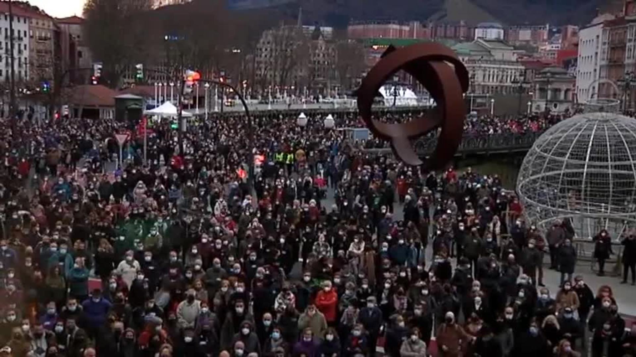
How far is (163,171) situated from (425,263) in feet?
36.2

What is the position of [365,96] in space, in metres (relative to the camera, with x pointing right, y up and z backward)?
(0.89, 1.55, -16.67)

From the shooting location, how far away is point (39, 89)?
191ft

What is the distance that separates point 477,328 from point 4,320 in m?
6.07

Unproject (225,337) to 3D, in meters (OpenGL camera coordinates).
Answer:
(-1.23, -2.11, -11.70)

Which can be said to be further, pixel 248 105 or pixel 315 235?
pixel 248 105

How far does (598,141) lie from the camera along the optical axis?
20.3 m

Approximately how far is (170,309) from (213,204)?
923 centimetres

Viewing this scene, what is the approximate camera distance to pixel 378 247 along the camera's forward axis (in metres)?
16.4

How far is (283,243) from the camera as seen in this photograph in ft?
53.1

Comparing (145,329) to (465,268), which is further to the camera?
(465,268)

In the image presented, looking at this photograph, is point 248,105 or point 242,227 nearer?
point 242,227

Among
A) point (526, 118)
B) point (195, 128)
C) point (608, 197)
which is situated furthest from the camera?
point (526, 118)

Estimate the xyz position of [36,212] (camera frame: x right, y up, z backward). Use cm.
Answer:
(-566, -68, -1777)

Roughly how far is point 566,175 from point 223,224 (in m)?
9.25

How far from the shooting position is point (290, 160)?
1211 inches

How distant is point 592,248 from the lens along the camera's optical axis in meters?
20.5

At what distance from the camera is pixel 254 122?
203 feet

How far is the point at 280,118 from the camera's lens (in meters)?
68.8

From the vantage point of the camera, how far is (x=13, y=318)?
11.2 meters

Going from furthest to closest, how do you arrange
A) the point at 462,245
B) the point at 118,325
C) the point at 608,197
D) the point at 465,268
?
the point at 608,197
the point at 462,245
the point at 465,268
the point at 118,325

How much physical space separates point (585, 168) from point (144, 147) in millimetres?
16426

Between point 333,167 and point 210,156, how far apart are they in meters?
4.22
